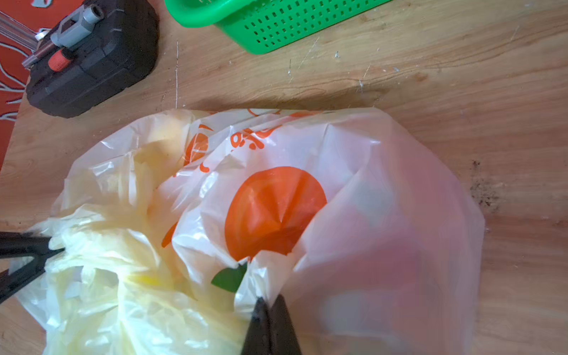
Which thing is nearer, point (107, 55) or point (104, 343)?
point (104, 343)

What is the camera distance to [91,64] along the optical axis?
1.056ft

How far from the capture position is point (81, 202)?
15.8 cm

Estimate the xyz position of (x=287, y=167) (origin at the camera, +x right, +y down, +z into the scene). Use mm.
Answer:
(1, -5, 122)

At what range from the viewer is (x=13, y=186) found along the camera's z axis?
480 mm

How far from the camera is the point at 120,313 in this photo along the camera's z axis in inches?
4.44

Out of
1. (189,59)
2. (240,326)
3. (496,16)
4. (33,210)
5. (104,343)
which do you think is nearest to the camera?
(240,326)

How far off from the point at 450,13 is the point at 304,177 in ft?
0.678

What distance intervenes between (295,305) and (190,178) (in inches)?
4.10

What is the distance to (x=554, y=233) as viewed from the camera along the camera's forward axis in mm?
159

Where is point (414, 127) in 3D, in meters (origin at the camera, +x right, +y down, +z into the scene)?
(0.106, -0.039, 0.202)

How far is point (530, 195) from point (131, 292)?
244mm

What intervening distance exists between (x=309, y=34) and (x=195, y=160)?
0.176 metres

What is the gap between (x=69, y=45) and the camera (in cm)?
34.4

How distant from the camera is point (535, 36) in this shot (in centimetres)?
18.3

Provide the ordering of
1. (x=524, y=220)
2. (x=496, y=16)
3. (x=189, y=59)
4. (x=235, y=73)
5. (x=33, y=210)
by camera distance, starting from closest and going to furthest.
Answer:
1. (x=524, y=220)
2. (x=496, y=16)
3. (x=235, y=73)
4. (x=189, y=59)
5. (x=33, y=210)

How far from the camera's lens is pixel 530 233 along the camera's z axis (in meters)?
0.163

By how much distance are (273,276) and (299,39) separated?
0.241 m

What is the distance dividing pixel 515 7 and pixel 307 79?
0.166 m

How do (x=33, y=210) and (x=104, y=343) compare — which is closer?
(x=104, y=343)

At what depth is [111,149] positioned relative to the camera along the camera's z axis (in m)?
0.198

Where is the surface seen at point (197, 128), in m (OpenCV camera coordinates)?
(-0.074, -0.039, 0.200)

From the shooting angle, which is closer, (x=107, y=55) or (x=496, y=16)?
(x=496, y=16)
